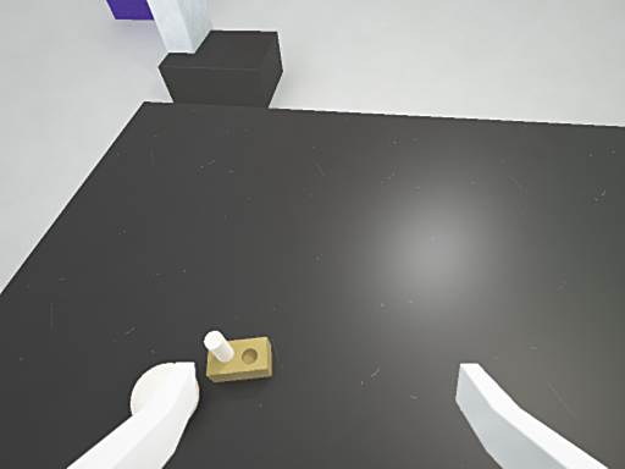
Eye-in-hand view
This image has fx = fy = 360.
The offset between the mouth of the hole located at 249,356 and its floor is 0.7 cm.
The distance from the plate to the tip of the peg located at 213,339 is 4.4 cm.
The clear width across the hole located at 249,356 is 1.7 cm.
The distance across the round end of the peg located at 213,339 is 1.7 cm.
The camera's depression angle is 54°.
